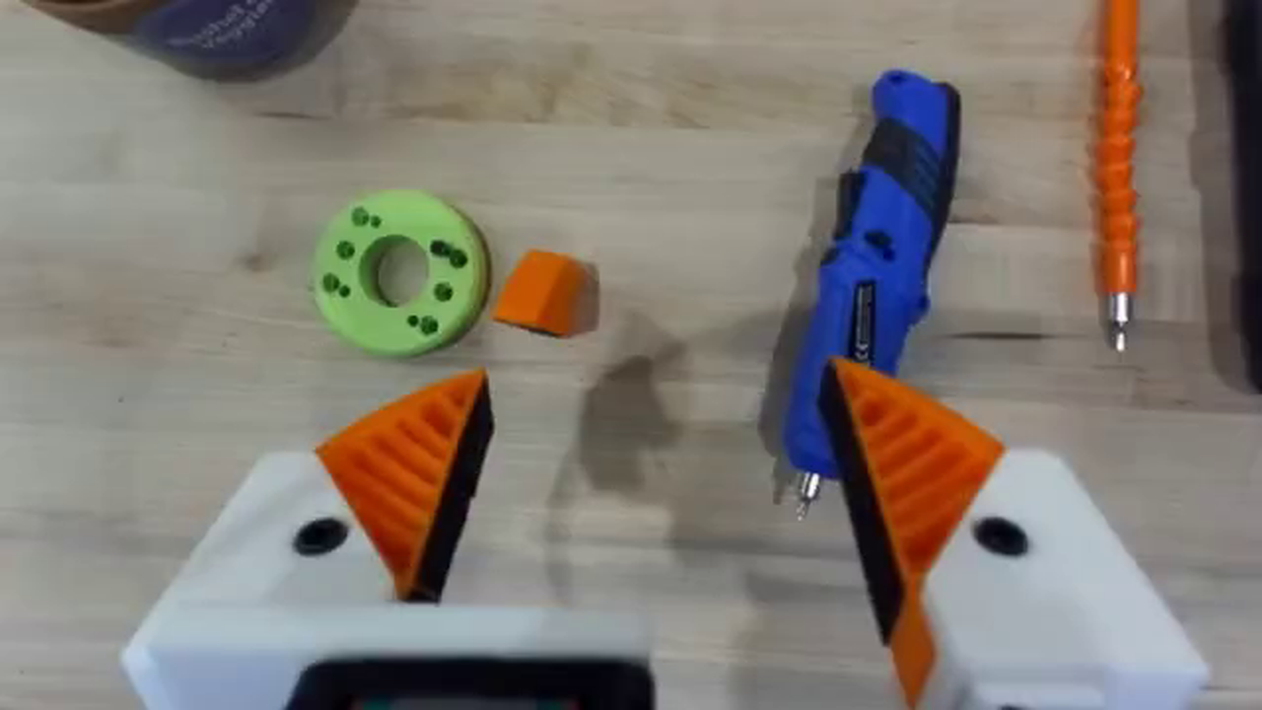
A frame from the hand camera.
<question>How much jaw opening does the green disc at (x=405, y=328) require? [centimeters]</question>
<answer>The green disc at (x=405, y=328): about 8.8 centimeters.</answer>
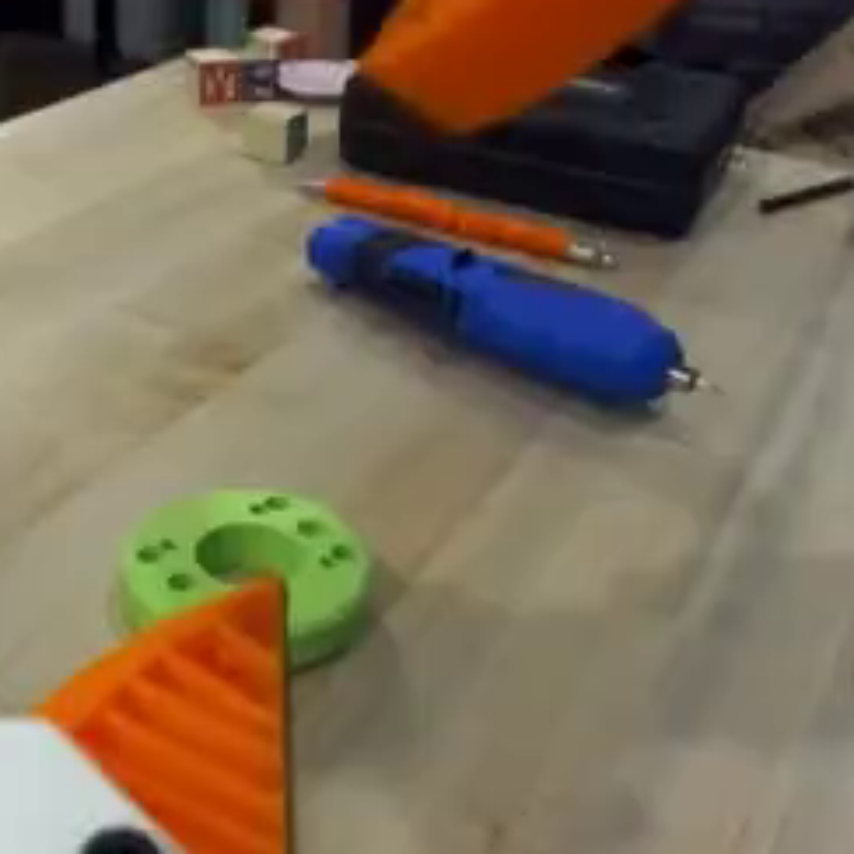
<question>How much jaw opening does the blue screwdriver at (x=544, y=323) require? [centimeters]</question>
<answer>The blue screwdriver at (x=544, y=323): about 4.4 centimeters.</answer>
